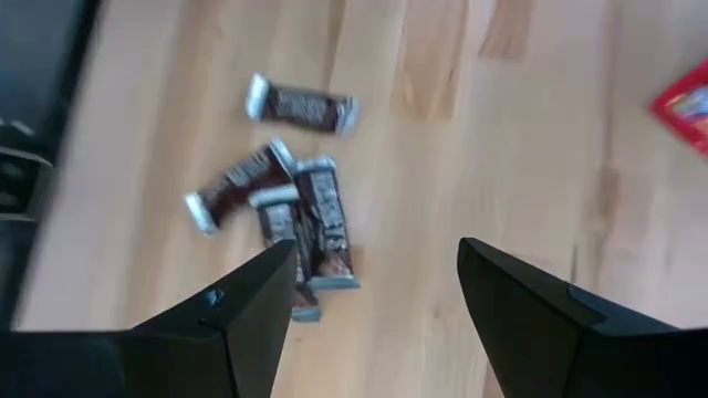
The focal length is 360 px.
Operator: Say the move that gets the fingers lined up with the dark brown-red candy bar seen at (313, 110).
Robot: left: 0.037 m, up: 0.025 m
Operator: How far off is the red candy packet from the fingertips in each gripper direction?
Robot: right: 0.200 m, up: 0.030 m, forward: 0.140 m
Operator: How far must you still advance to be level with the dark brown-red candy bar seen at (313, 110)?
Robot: about 0.154 m
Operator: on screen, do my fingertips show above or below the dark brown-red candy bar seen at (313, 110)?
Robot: below
